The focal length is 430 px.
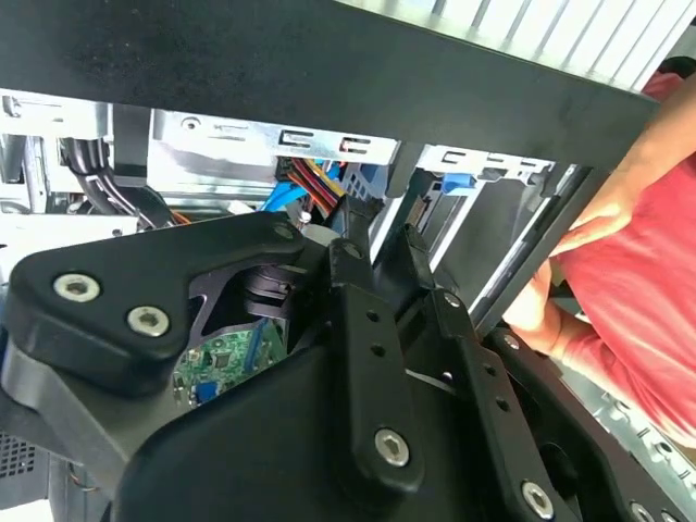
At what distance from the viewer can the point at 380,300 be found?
10.0 cm

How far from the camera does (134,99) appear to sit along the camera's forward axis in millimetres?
109

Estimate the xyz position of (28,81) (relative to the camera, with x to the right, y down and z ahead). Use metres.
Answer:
(-0.073, -0.041, 0.098)

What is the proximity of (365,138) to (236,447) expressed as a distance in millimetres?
116

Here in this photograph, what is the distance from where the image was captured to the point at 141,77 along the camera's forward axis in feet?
0.349

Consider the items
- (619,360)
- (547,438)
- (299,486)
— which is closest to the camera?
(299,486)

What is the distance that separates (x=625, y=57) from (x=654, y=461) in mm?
2298

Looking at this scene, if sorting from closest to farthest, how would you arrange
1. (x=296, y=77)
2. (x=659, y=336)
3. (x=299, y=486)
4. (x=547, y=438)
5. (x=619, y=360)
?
(x=299, y=486) < (x=547, y=438) < (x=296, y=77) < (x=659, y=336) < (x=619, y=360)

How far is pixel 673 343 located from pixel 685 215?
0.195m

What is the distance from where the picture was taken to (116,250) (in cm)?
8.1

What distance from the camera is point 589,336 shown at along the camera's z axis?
776 mm

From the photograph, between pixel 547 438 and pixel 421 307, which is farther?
pixel 421 307

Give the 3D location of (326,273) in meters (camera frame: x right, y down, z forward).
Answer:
(-0.005, 0.004, 0.111)

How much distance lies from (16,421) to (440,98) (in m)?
0.143

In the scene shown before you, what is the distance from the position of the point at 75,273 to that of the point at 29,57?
0.192ft

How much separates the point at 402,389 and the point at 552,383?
0.054 metres

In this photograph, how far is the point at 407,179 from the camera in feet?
0.566

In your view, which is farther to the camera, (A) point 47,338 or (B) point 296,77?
(B) point 296,77

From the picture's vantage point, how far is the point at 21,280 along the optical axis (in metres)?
0.066

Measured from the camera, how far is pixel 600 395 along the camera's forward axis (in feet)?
7.277

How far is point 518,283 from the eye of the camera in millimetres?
261

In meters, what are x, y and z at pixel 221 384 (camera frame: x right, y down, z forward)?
(-0.142, 0.144, 0.487)

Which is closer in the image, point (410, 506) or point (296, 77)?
point (410, 506)
